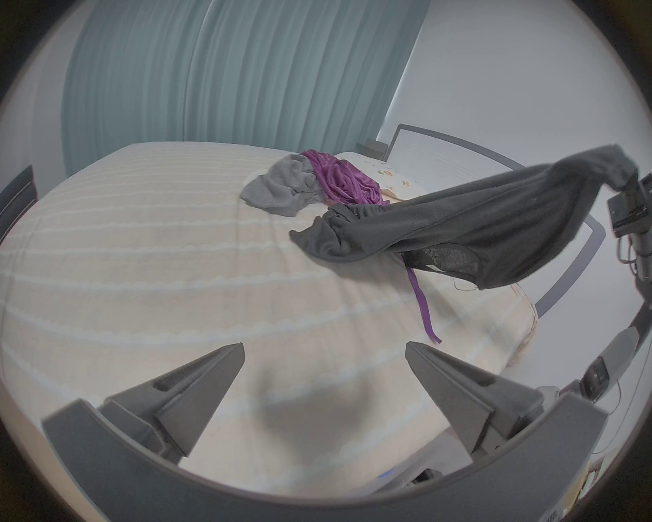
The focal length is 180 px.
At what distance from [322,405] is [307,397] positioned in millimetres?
18

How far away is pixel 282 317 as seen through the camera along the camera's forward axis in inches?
8.32

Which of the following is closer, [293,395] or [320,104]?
[293,395]

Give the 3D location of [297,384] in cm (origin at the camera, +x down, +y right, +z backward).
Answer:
(12.7, -2.9, -15.7)

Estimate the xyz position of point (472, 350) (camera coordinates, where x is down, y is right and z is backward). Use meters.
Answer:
(0.164, 0.269, -0.242)

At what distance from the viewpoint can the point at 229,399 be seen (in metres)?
0.13

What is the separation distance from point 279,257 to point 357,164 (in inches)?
36.50

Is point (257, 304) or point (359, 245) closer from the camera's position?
point (257, 304)

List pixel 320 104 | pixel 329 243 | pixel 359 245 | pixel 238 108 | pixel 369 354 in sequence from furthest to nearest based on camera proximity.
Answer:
pixel 320 104 → pixel 238 108 → pixel 329 243 → pixel 359 245 → pixel 369 354

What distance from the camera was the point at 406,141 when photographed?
108.1 centimetres

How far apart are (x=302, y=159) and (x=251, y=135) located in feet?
4.00

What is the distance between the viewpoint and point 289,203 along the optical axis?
1.214 ft

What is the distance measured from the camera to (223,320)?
7.18 inches

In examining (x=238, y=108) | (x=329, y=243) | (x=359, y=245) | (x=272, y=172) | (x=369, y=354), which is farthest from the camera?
(x=238, y=108)

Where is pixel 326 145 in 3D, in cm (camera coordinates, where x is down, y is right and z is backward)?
(-106.2, 0.9, -144.6)

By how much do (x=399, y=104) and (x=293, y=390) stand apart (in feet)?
6.20

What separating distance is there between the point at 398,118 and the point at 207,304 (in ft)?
5.80

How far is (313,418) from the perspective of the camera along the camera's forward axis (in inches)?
5.30

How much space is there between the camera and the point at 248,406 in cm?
12.7

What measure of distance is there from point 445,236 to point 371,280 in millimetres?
146

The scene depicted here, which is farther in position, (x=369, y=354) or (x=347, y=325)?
(x=347, y=325)

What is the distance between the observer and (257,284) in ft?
0.77

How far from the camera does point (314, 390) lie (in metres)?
0.16
